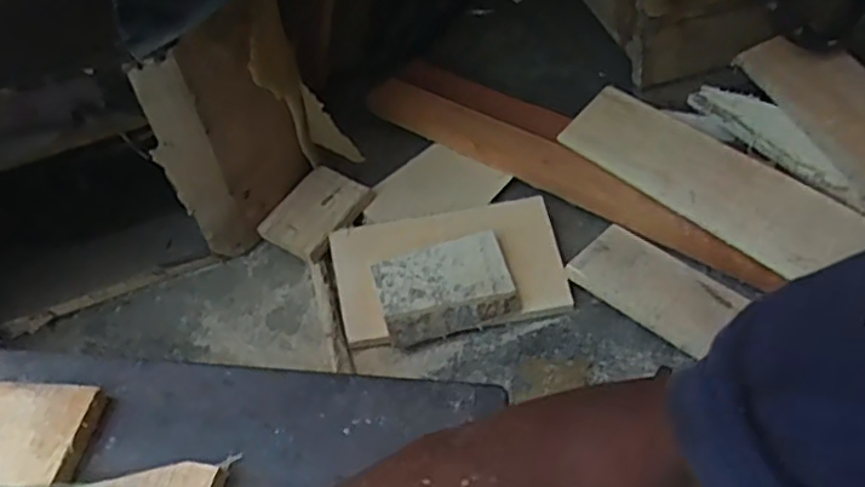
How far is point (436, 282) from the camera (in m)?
0.804
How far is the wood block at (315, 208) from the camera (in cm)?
93.2
